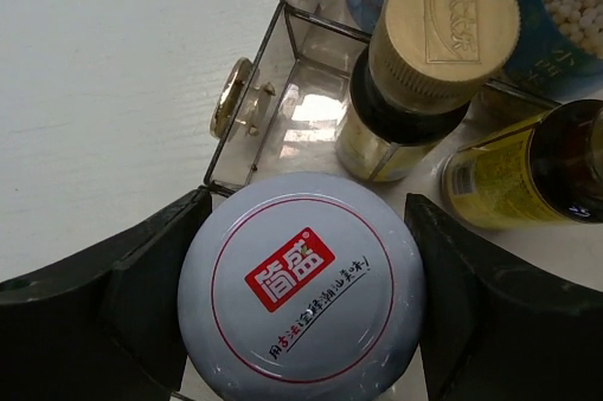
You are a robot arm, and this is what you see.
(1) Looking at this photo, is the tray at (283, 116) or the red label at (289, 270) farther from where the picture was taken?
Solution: Farther: the tray
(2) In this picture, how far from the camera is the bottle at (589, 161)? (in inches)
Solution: 4 inches.
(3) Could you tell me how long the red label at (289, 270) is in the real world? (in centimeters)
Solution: 2 centimeters.
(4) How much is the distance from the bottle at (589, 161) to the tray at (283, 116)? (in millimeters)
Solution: It comes to 162 millimeters.
